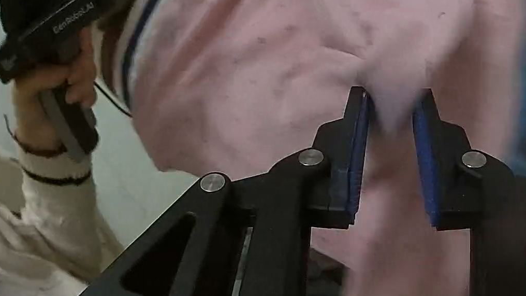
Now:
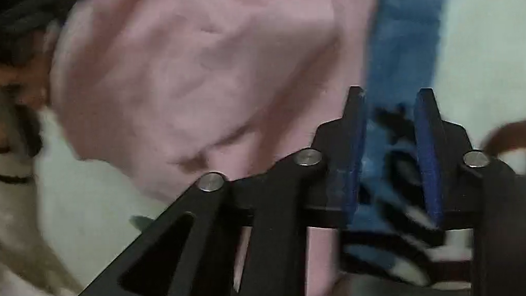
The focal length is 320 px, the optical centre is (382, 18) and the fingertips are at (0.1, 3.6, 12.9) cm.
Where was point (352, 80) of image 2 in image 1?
[503, 107]
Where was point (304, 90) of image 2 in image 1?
[451, 117]
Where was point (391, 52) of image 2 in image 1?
out of view
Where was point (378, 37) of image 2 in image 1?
out of view
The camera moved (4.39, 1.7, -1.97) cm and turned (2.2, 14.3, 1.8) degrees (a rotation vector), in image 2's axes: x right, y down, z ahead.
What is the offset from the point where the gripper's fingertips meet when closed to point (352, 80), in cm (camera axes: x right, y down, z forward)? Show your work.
Match in image 1: (503, 107)
Lens distortion: too large to triangulate
Depth by eye ≈ 18.7 cm
Right of the camera = (x − centre x) × depth ÷ focal length = (352 − 382) × 18.7 ÷ 320 = -1.8 cm
Down from the camera = (y − centre y) × depth ÷ focal length = (80 − 18) × 18.7 ÷ 320 = 3.6 cm
Offset = (right, down, depth) − fingertips = (-1.8, 3.6, 18.7) − (0.1, 3.6, 12.9) = (-1.9, 0.0, 5.8) cm
Between the fingers? no
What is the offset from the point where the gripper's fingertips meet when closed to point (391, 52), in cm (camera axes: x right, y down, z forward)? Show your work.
Match in image 1: out of view, so can't triangulate
Depth by eye ≈ 19.7 cm
Right of the camera = (x − centre x) × depth ÷ focal length = (391 − 382) × 19.7 ÷ 320 = 0.6 cm
Down from the camera = (y − centre y) × depth ÷ focal length = (52 − 18) × 19.7 ÷ 320 = 2.1 cm
Offset = (right, down, depth) − fingertips = (0.6, 2.1, 19.7) − (0.1, 3.6, 12.9) = (0.5, -1.5, 6.8) cm
Between the fingers? no
